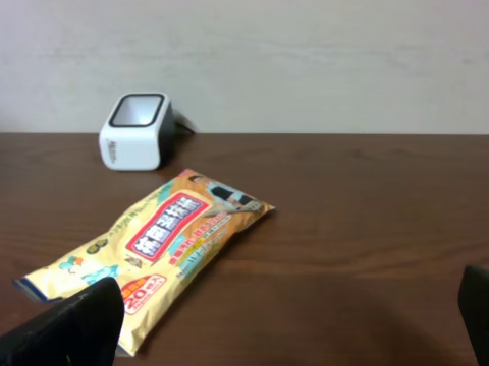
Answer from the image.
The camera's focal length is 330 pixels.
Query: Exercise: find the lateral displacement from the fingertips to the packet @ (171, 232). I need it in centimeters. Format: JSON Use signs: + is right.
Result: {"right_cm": -10.7}
